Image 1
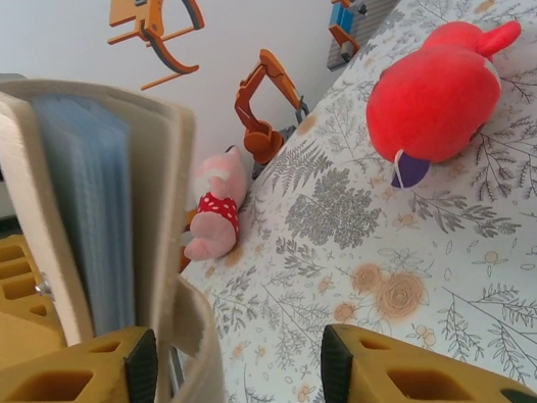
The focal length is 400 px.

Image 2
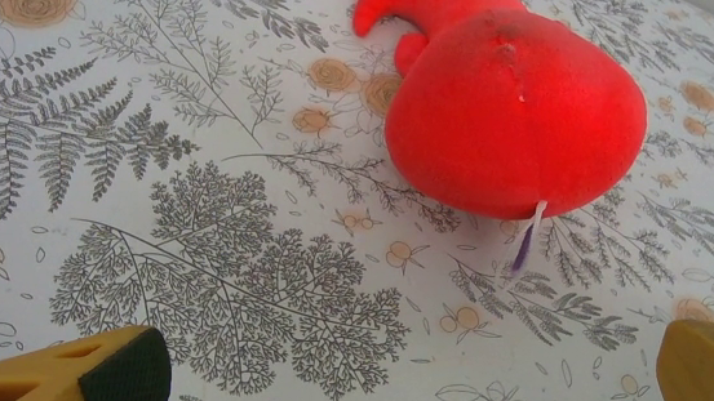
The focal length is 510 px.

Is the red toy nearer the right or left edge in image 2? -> right
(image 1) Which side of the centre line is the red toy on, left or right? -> right
